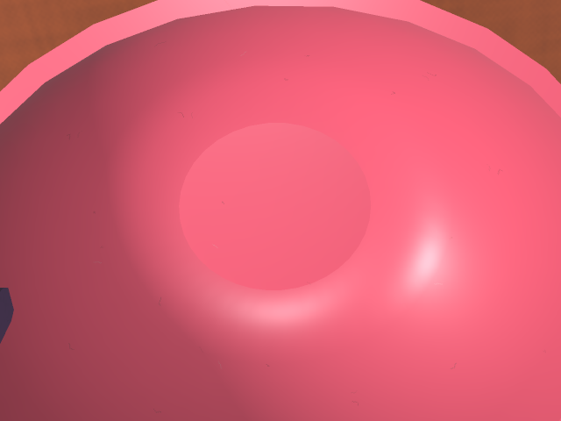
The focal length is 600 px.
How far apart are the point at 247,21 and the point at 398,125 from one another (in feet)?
0.152

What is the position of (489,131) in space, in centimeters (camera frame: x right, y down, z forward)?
(4.1, -1.6, 11.7)

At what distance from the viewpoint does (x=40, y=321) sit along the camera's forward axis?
0.130 m

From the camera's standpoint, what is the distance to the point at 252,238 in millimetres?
153

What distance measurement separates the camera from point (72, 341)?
0.138 m

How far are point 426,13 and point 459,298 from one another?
0.085 metres

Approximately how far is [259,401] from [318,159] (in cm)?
6.6

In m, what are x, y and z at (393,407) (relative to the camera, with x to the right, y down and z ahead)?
(0.029, 0.050, 0.151)

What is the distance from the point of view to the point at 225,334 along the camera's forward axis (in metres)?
0.161

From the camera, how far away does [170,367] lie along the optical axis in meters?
0.154

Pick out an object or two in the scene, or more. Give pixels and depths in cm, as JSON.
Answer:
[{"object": "bowl", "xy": [287, 223], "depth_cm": 15.1}]

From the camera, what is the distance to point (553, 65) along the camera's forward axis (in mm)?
138

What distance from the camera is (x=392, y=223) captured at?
0.151 m

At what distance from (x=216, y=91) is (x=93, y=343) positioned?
0.218ft

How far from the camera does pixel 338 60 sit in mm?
121
